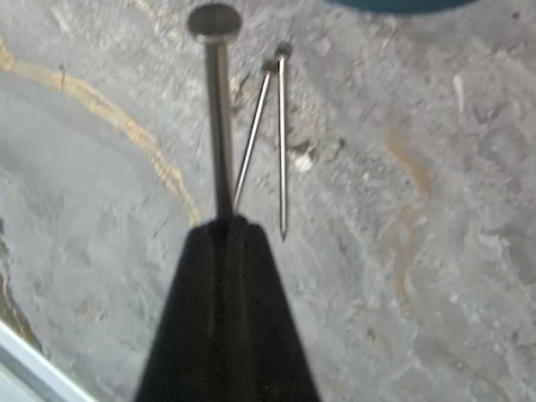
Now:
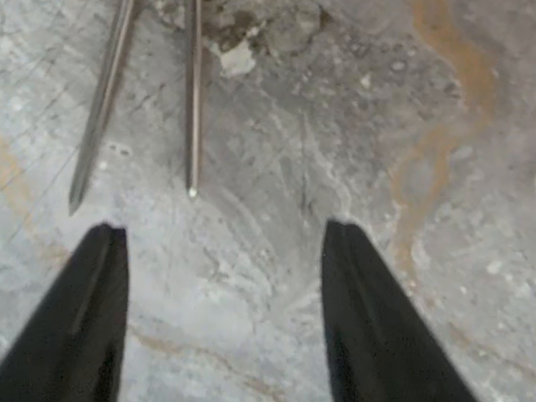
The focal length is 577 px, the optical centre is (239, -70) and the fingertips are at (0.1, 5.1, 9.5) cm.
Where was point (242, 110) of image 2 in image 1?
[307, 190]
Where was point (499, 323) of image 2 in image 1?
[465, 341]
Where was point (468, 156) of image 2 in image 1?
[425, 222]
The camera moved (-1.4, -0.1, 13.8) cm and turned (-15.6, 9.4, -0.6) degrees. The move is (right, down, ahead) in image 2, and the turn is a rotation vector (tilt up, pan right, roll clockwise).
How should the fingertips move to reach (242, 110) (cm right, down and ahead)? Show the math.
In image 1: (307, 190)
Lens distortion: small, but non-square pixels can throw off triangulation
Depth ~ 11.0 cm
Right of the camera ~ 0.1 cm
Down from the camera ~ 3.2 cm
Offset = (right, down, depth) - fingertips = (0.1, 3.2, 11.0) - (0.1, 5.1, 9.5) = (0.0, -1.9, 1.5) cm
Would the fingertips close on that exact spot? no
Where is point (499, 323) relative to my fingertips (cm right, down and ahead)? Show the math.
In image 1: (465, 341)
Lens distortion: small, but non-square pixels can throw off triangulation
Depth ~ 13.4 cm
Right of the camera ~ 6.1 cm
Down from the camera ~ 8.6 cm
Offset = (right, down, depth) - fingertips = (6.1, 8.6, 13.4) - (0.1, 5.1, 9.5) = (6.0, 3.5, 3.9) cm
Would the fingertips close on that exact spot? no
